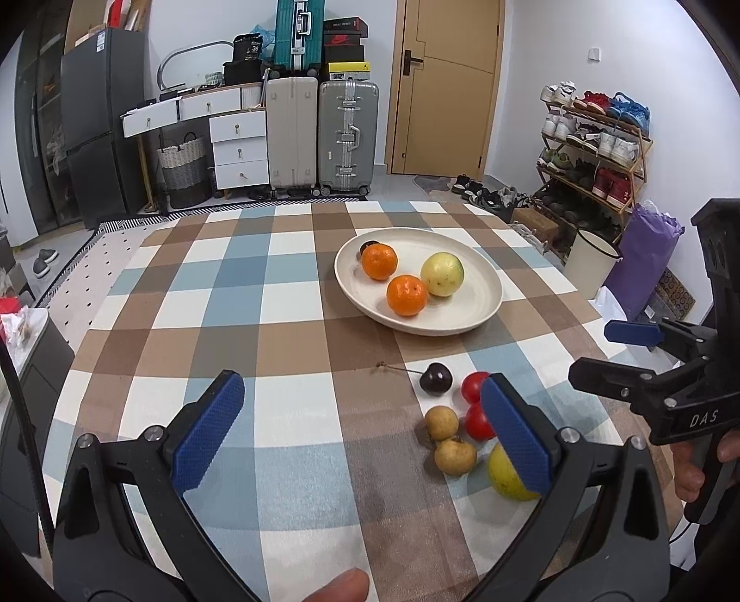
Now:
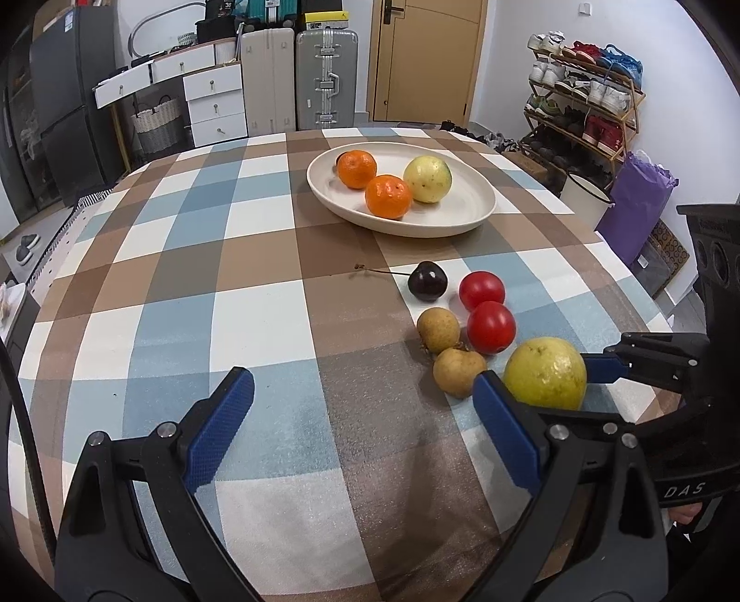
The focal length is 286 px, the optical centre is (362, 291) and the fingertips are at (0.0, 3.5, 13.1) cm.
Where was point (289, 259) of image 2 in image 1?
[319, 351]
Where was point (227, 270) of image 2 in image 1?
[265, 356]
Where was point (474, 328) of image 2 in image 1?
[470, 421]
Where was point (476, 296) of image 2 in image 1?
[475, 394]
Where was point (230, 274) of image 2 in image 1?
[267, 361]
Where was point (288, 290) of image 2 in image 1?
[318, 380]
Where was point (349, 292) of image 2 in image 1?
[370, 386]
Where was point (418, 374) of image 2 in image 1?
[423, 456]
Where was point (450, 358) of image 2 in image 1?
[448, 448]
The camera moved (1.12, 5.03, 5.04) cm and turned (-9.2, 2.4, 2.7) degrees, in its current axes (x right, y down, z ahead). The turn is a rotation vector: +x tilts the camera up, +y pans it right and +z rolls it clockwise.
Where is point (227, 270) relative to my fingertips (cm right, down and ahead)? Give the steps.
Match in image 1: (265, 356)
Lens distortion: too large to triangulate
Estimated depth ≈ 25.4 cm
Right of the camera ≈ -13.1 cm
Down from the camera ≈ -2.0 cm
From the fingertips = (right, down, depth) − fingertips = (-13.1, -2.0, 25.4) − (0.0, 3.5, 13.1) = (-13.1, -5.5, 12.3) cm
Between the fingers? no
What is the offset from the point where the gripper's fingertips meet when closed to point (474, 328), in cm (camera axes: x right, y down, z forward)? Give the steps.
Match in image 1: (470, 421)
Lens distortion: too large to triangulate
Estimated depth ≈ 20.1 cm
Right of the camera ≈ 8.4 cm
Down from the camera ≈ 2.8 cm
From the fingertips = (right, down, depth) − fingertips = (8.4, 2.8, 20.1) − (0.0, 3.5, 13.1) = (8.4, -0.7, 7.0) cm
Between the fingers? no
